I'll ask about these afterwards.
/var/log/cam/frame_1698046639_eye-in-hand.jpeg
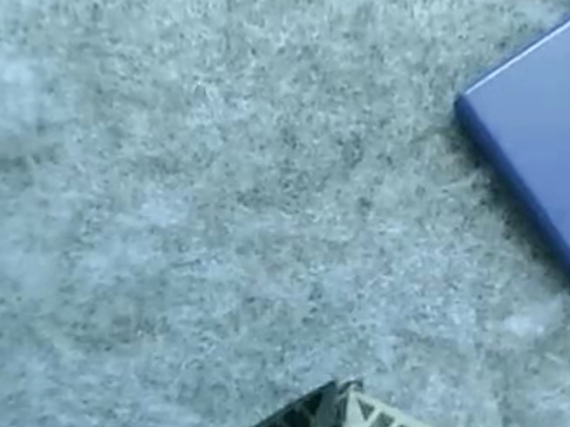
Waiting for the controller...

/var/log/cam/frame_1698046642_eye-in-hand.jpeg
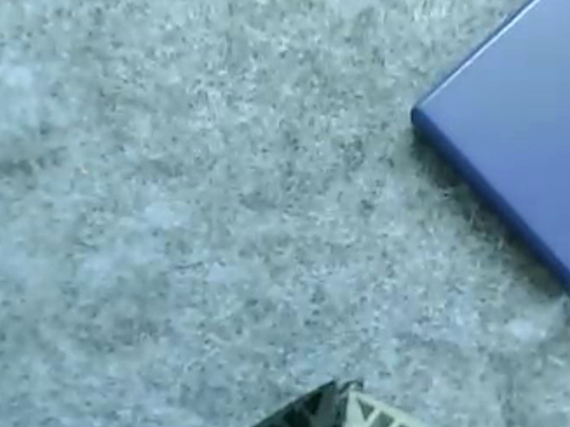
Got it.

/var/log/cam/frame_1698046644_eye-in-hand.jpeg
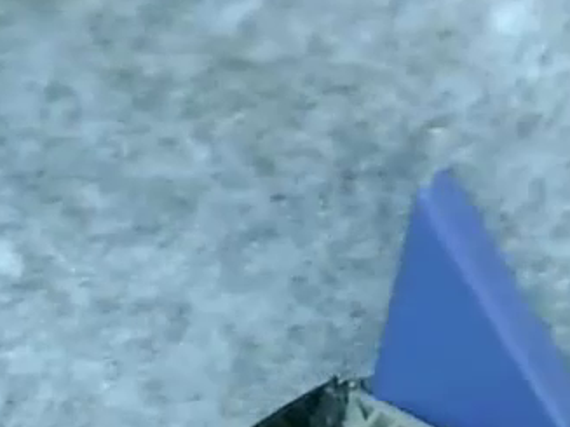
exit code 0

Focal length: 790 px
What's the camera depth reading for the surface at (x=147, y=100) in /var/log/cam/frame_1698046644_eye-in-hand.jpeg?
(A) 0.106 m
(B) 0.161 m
A
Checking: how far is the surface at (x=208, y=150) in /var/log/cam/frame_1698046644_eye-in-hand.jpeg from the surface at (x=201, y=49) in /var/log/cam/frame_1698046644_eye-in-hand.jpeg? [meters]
0.013 m
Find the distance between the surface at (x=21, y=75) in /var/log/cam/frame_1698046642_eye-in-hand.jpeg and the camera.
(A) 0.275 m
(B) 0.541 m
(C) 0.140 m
C
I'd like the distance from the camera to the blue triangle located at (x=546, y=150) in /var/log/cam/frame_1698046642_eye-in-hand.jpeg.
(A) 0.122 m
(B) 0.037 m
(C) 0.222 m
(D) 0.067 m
A
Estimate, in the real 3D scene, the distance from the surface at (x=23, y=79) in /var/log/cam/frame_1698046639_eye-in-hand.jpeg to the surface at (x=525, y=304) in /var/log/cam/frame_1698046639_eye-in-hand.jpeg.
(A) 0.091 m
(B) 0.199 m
A
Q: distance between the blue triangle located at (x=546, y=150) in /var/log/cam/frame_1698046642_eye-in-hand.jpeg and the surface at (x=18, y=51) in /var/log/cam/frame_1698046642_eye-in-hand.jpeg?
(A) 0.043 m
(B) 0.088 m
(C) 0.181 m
B
